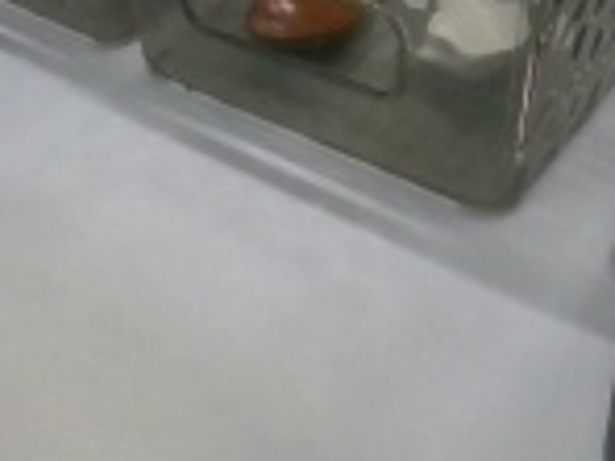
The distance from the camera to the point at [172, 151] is 0.306 m.
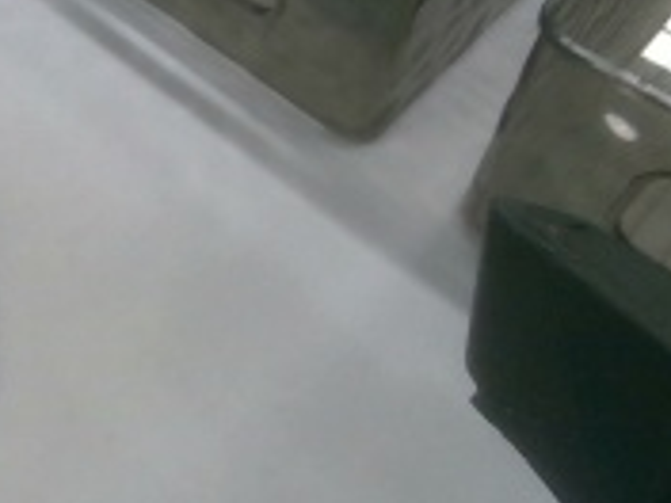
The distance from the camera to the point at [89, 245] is 0.226 m.
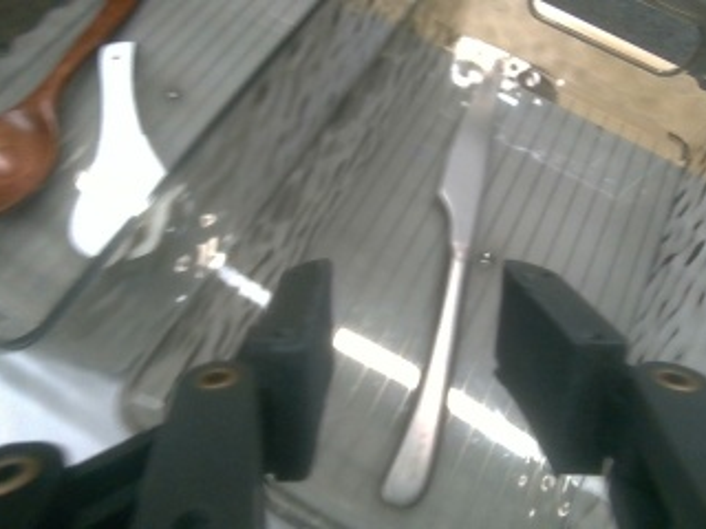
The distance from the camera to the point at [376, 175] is 0.238 m.
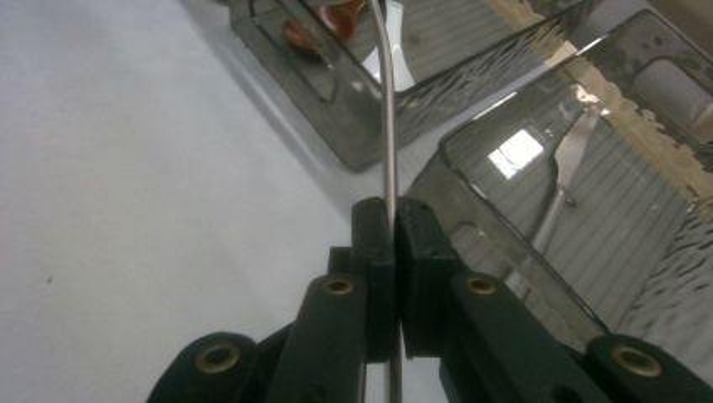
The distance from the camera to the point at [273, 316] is 0.188 m.
